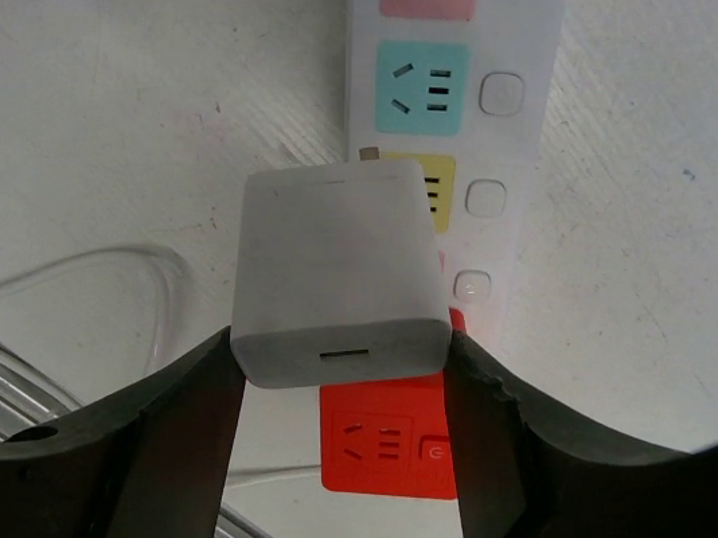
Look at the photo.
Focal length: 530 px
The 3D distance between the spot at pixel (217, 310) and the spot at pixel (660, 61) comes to 9.5 in.
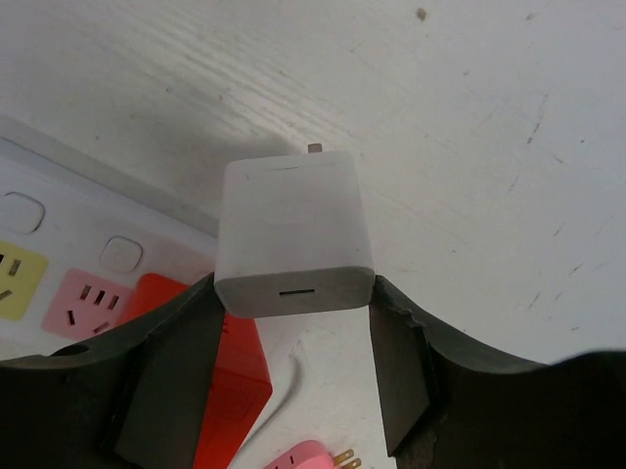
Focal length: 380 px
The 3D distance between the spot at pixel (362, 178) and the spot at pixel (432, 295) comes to 4.1 in.
